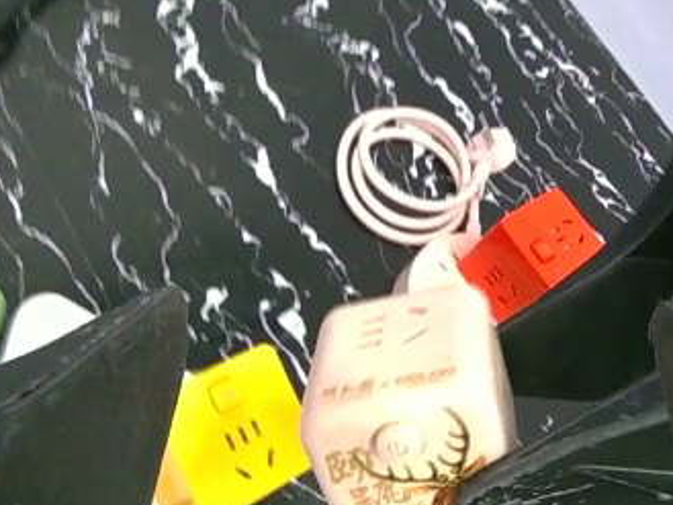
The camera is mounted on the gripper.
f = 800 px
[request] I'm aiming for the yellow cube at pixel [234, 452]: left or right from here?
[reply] Left
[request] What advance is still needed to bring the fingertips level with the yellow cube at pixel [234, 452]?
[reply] 6.0cm
